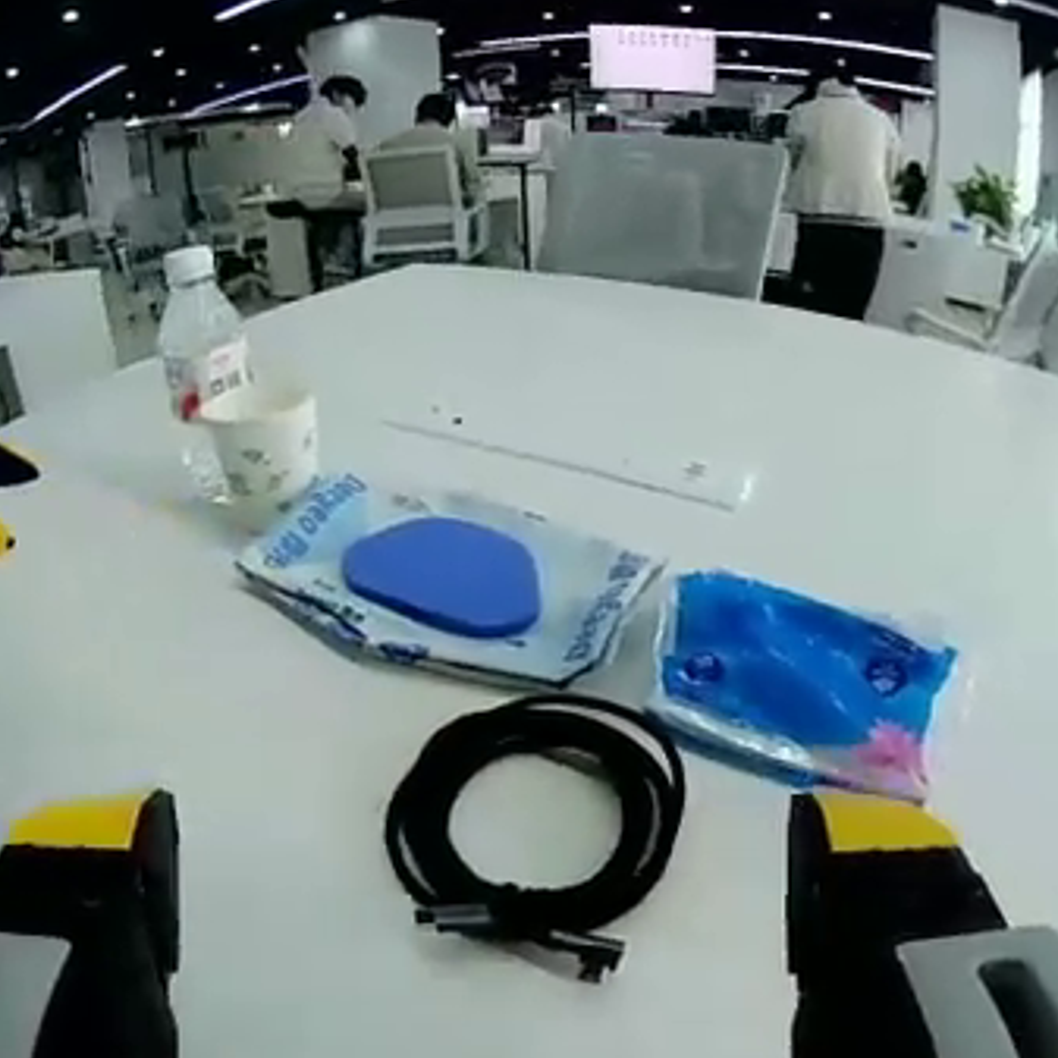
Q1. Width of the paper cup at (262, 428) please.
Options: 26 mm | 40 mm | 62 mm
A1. 62 mm

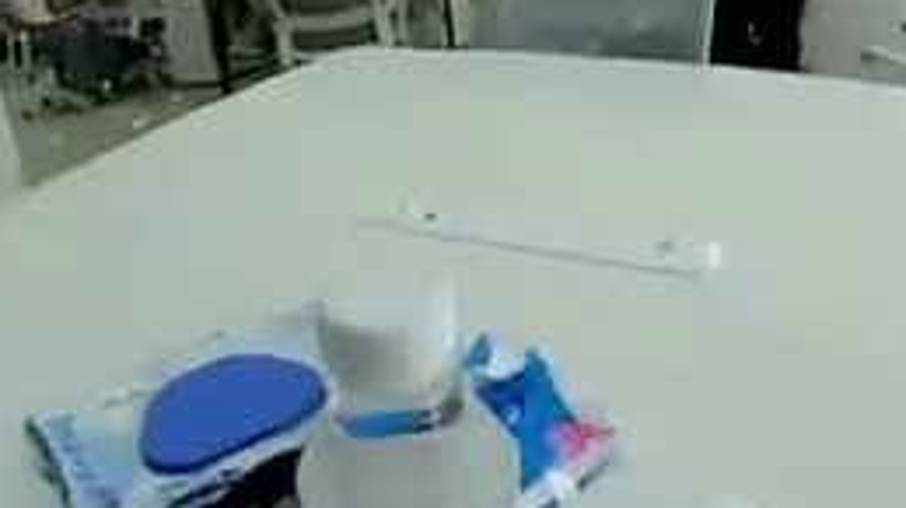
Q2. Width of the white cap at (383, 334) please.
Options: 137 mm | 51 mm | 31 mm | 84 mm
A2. 31 mm

